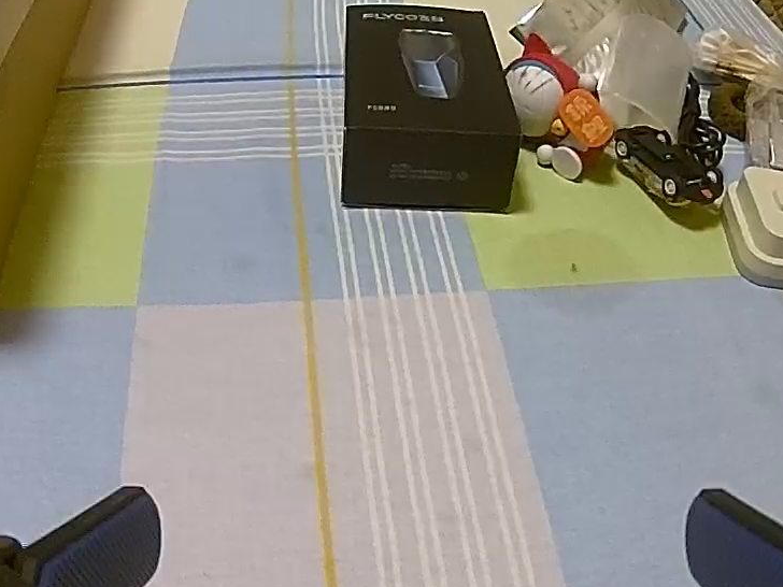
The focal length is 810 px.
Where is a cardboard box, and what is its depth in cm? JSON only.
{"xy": [430, 115], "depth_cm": 34.8}
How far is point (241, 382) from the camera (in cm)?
29.2
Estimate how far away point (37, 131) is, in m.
0.369
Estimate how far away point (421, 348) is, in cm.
31.3
